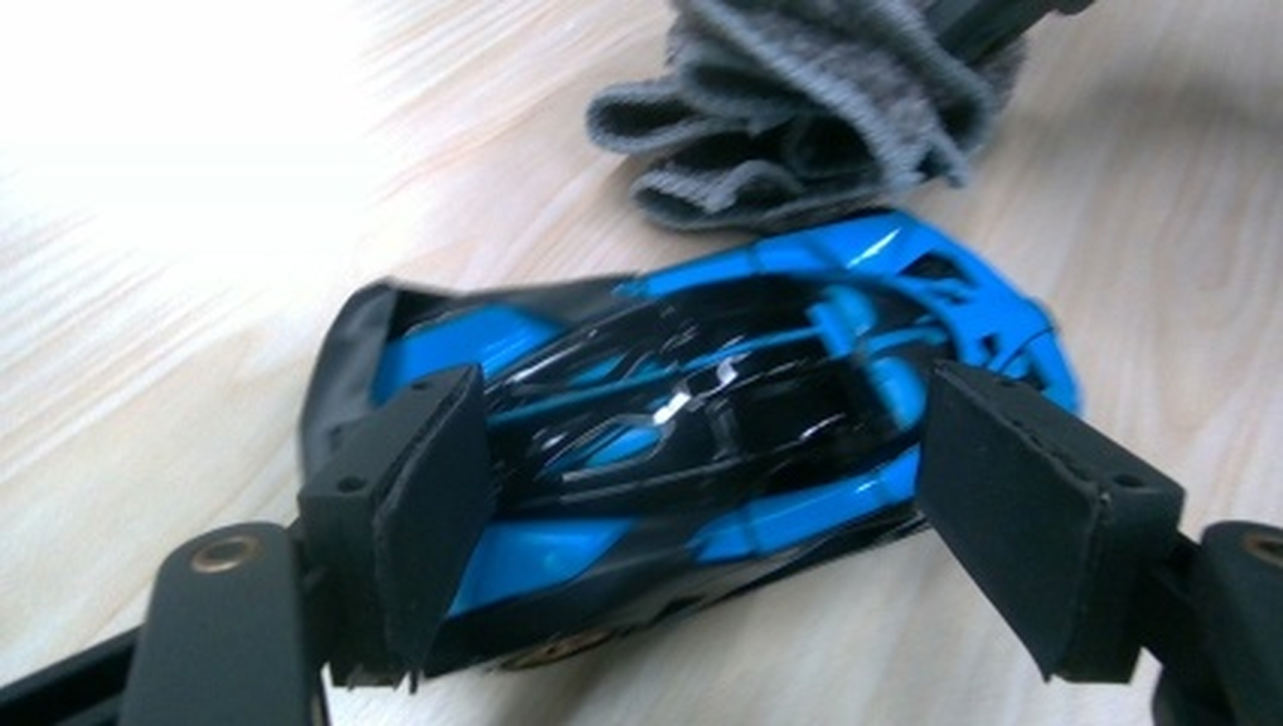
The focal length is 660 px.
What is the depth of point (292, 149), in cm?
18.3
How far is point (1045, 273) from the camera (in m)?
0.176
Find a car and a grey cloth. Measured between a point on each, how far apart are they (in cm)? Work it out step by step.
Car: at (706, 385), depth ≈ 9.8 cm
Grey cloth: at (791, 58), depth ≈ 12.1 cm
Difference in the image plane ≈ 6.2 cm
Depth difference = 12.1 − 9.8 = 2.3 cm
Distance = √(difference in the image plane² + depth difference²) = √(6.2² + 2.3²) = 6.6 cm
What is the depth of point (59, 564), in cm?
12.1
